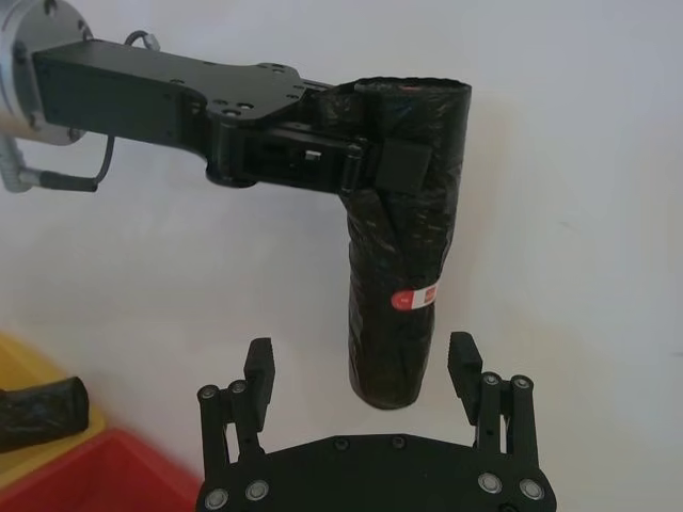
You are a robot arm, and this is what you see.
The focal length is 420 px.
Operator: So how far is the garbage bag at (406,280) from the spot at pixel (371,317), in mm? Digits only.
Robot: 24
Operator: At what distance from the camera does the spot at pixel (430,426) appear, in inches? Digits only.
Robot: 10.8
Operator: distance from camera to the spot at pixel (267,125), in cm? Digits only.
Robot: 14.7
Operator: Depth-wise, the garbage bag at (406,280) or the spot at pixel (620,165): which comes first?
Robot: garbage bag at (406,280)
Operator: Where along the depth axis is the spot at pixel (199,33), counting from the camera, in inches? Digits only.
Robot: 11.7
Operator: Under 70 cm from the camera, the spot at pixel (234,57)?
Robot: Yes.
